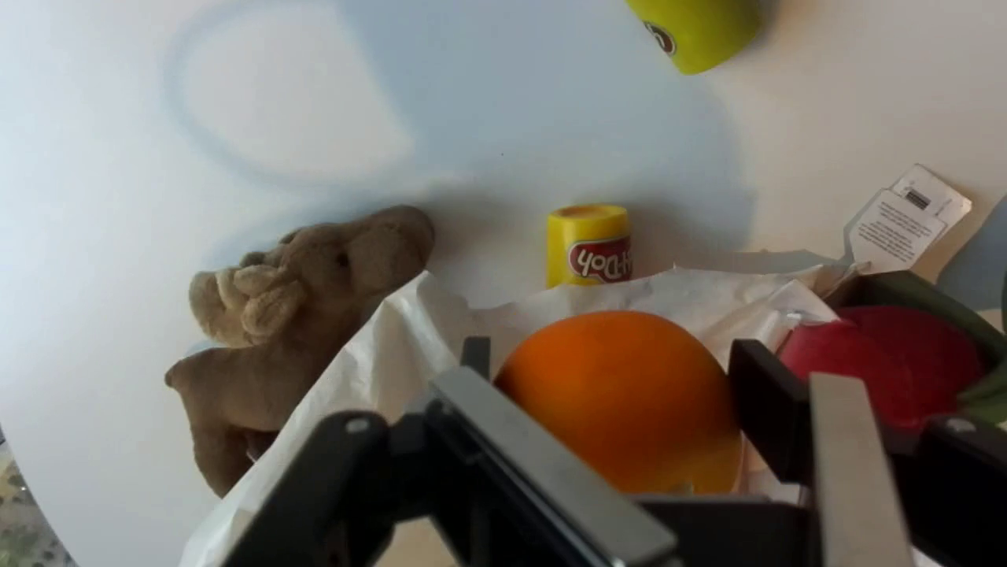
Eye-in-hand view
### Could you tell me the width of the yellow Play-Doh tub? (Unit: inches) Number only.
1.5

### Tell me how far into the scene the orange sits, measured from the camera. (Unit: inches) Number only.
5.4

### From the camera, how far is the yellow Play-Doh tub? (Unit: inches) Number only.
10.2

